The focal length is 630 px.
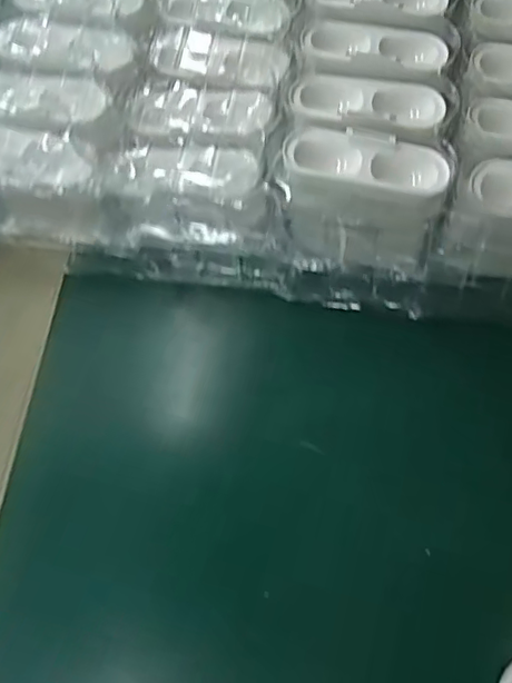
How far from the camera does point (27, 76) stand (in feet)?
0.983

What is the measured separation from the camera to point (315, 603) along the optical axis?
61.6 centimetres

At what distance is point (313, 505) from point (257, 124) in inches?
17.34

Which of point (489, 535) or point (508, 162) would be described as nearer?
point (508, 162)

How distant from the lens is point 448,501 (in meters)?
0.628

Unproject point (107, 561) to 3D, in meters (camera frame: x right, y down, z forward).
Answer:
(-0.110, 0.162, 0.599)

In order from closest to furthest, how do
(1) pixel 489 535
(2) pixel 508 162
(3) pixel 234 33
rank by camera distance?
(2) pixel 508 162 → (3) pixel 234 33 → (1) pixel 489 535

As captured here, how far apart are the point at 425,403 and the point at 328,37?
0.436 metres

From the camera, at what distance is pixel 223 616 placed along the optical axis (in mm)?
608

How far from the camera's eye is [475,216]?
237 mm

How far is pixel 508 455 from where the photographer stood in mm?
618

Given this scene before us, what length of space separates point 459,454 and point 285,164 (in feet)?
1.528

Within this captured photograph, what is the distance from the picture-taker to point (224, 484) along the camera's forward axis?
2.093 feet

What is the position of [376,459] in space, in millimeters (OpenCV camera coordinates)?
(118, 106, 643)

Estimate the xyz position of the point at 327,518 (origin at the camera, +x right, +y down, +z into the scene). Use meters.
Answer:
(0.071, 0.152, 0.637)

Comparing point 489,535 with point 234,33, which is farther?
point 489,535

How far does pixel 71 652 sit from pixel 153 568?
0.074 metres

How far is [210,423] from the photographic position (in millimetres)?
638

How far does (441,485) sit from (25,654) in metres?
0.346

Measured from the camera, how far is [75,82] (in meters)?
0.295

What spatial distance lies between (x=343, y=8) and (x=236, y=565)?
49.1 centimetres

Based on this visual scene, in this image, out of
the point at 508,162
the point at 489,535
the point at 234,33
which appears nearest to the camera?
the point at 508,162
